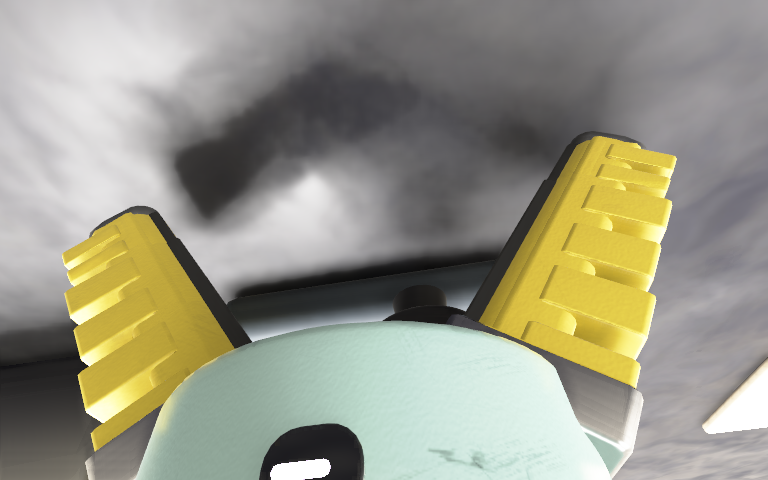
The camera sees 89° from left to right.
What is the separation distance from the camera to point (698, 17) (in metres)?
0.10

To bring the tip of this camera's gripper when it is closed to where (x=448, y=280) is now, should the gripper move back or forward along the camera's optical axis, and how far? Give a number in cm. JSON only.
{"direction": "forward", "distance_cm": 2.8}

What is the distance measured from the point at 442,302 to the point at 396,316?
0.02 metres

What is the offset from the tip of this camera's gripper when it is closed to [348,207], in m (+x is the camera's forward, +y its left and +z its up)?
(0.017, 0.006, 0.003)

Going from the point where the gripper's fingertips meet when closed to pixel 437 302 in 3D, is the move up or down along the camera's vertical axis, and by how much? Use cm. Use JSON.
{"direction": "down", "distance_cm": 2.8}

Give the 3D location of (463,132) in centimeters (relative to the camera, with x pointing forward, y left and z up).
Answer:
(11.8, -2.4, 3.2)

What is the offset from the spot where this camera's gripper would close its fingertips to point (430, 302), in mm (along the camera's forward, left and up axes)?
(3, -20, -28)

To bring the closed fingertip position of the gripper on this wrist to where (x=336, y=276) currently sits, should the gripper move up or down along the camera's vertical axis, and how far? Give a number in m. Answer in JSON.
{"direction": "down", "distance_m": 0.023}

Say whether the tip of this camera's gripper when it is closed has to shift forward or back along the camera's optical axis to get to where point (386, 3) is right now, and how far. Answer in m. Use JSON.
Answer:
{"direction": "back", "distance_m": 0.024}

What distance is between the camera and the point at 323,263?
0.15 metres

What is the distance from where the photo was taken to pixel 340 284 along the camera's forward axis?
154mm

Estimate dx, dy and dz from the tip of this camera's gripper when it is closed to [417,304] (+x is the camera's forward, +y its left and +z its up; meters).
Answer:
(0.002, -0.016, -0.028)

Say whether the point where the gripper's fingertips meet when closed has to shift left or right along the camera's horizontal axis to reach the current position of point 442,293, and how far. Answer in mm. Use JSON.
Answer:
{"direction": "right", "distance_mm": 25}

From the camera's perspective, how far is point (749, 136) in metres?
0.12

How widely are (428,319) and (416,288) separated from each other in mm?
21

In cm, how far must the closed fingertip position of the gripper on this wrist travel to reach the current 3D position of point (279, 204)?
3.3

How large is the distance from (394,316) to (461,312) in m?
0.02

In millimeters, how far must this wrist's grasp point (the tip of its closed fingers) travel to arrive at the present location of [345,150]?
20

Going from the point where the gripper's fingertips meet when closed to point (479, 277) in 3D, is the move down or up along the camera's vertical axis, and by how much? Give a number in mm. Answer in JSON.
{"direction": "down", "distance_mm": 22}

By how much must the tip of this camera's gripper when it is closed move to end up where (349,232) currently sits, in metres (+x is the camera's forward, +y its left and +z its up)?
(0.024, 0.007, -0.006)
